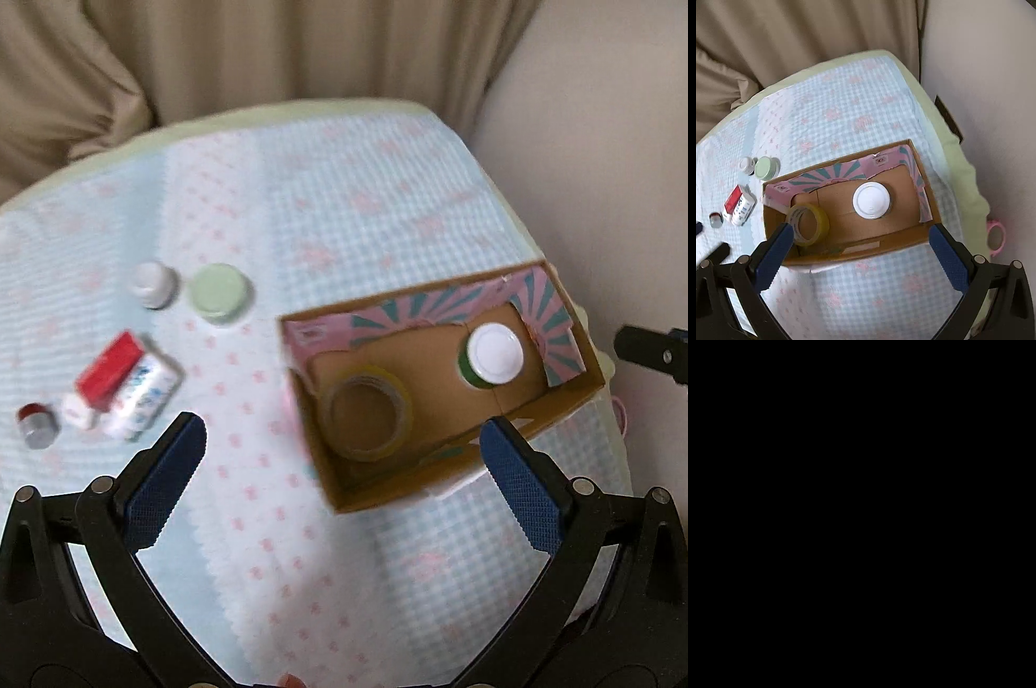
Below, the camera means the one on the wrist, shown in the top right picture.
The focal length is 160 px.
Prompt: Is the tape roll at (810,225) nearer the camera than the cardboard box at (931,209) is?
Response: no

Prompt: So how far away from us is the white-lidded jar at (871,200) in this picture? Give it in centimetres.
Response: 29

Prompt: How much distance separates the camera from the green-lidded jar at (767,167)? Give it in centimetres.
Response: 38

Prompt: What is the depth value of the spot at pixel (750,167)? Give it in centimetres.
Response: 41

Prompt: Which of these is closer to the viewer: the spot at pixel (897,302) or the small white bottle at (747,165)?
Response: spot at pixel (897,302)

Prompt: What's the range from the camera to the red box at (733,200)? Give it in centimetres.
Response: 37

